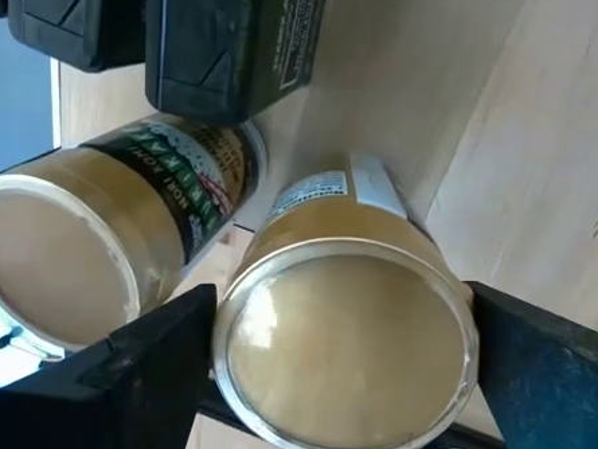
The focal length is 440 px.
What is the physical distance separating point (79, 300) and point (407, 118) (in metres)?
0.176

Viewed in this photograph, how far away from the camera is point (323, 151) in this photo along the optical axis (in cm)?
24.7

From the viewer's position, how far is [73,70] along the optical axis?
0.218 metres

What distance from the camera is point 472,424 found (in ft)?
1.001

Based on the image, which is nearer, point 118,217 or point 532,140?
point 118,217

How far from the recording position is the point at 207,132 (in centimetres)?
16.2

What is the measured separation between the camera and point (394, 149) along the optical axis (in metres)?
0.236

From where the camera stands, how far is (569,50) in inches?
7.67

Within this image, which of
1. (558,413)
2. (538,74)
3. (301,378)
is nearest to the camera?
(558,413)

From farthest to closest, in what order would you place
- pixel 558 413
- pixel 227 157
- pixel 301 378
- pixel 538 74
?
pixel 538 74 > pixel 227 157 > pixel 301 378 > pixel 558 413

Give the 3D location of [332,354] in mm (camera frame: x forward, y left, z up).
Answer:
(94, -7, -28)

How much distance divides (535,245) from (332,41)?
155mm

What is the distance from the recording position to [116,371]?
6.3 centimetres

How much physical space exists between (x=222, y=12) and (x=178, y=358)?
80mm

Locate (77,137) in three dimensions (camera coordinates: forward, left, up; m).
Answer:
(0.233, 0.119, 0.047)

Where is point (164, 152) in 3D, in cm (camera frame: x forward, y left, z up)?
(13.7, 4.2, 2.3)

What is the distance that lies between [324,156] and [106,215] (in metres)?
0.156

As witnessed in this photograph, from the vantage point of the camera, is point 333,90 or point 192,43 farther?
point 333,90

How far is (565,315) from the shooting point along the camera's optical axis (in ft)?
0.824

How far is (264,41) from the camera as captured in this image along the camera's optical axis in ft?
0.383

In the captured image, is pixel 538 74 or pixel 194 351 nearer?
pixel 194 351

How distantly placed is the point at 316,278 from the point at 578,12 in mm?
186

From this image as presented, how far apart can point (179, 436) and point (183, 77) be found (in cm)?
8.6
